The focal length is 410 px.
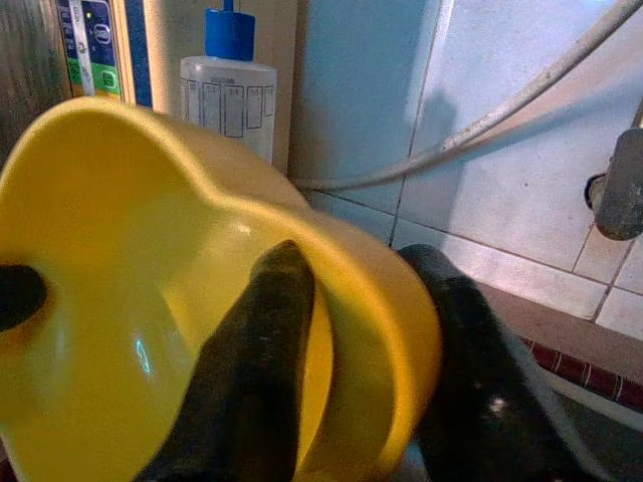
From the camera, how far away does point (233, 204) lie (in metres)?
0.07

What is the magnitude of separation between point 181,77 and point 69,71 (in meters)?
0.13

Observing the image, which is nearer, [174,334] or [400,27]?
[174,334]

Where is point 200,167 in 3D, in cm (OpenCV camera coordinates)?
(-2.3, -1.3, 7.7)

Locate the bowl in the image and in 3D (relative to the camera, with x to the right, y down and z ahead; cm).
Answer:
(112, 252), at (-7.6, 0.6, 14.7)

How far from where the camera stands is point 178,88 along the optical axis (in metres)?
0.27

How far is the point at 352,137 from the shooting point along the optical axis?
0.41 meters

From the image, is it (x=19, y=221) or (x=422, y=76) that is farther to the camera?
(x=422, y=76)

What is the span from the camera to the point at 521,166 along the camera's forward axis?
33.3cm

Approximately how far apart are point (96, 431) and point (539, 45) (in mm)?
362

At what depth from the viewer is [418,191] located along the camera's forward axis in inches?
15.28

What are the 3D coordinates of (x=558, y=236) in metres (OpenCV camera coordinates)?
(0.201, 0.001, 0.335)

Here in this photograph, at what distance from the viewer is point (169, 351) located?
15.4 centimetres

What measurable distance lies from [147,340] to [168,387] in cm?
2.0

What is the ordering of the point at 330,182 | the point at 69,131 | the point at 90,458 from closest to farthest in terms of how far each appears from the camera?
the point at 69,131 → the point at 90,458 → the point at 330,182

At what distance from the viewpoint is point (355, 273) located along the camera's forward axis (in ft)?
0.20

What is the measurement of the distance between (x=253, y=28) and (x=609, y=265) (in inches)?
12.74

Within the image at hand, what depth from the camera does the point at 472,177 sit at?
0.36 metres
